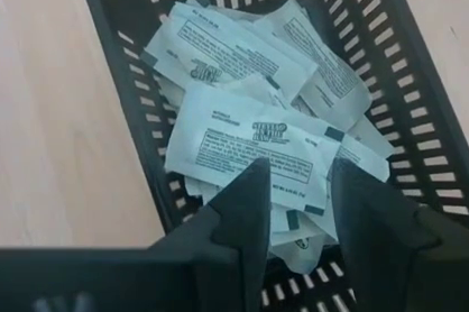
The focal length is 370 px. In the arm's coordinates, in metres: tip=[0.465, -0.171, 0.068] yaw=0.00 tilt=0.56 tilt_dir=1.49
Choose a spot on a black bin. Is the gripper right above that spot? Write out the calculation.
Black bin: pixel (411, 69)
Going straight down, the gripper lands at: (286, 189)
Gap right in the picture ≈ 0.050 m
Gap up in the picture ≈ 0.047 m
Picture right, in the arm's axes = (cos(yaw), sin(yaw)) = (cos(0.00), sin(0.00)) = (1.000, 0.000)
Picture up, in the arm's axes = (-sin(yaw), cos(yaw)) = (0.000, 1.000)
Move = gap right × picture right + gap up × picture up = 0.050 × (1.000, 0.000) + 0.047 × (0.000, 1.000) = (0.050, 0.047) m
Goal = tip + move = (0.465, -0.171) + (0.050, 0.047) = (0.515, -0.124) m
Length of the move = √(0.050² + 0.047²) = 0.069 m
Lined up (within 0.02 m)? 0.069 ≥ 0.02, so no
